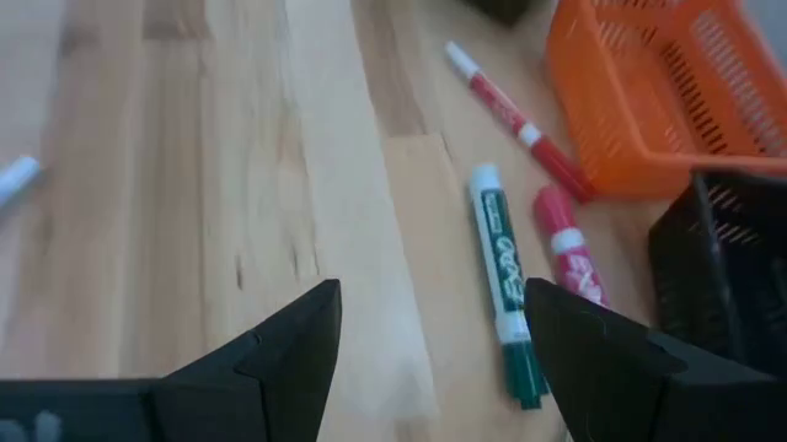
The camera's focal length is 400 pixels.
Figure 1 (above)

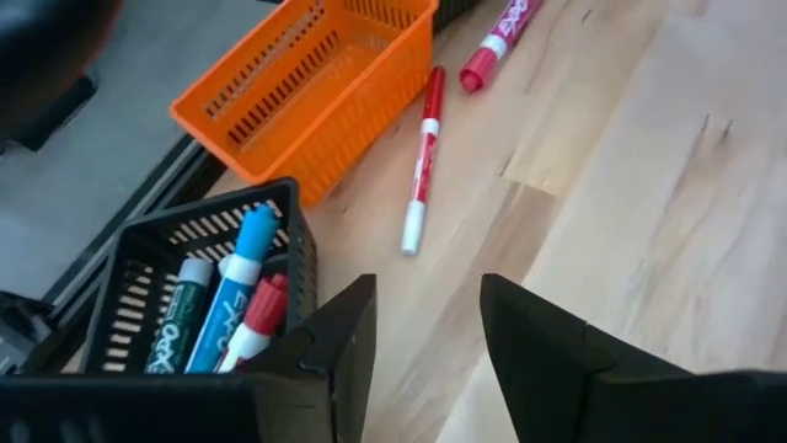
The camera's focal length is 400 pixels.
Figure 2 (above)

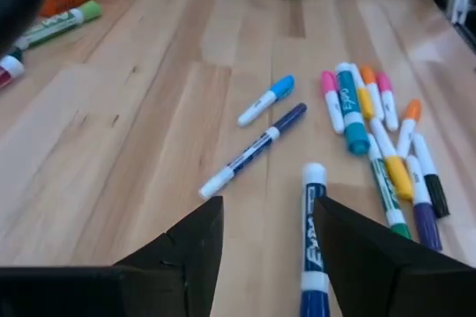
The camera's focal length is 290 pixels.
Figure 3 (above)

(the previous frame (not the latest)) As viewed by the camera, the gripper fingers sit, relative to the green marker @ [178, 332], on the right.
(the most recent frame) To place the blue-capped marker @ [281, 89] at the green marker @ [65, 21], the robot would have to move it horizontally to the left in the image.
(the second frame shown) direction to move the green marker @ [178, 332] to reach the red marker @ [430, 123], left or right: right
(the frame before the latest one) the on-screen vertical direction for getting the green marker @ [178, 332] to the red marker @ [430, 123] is up
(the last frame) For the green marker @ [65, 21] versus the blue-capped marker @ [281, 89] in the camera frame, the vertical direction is up.
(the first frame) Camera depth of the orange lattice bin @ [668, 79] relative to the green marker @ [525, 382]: farther.
